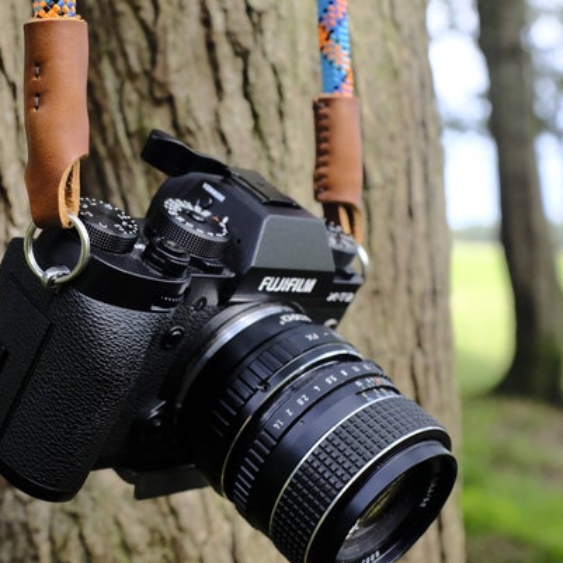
camera depth of the spot at <52, 433> (cm) = 41
camera depth of the camera at <207, 371> (cm) = 43
camera depth of the camera grip (cm) = 40
camera depth of the camera lens (cm) = 40
camera depth of the rope end wrapping at <55, 117> (cm) = 40
camera depth of the lens filter ring at <360, 486> (cm) = 39
viewer distance to the spot at <129, 40> (cm) = 51
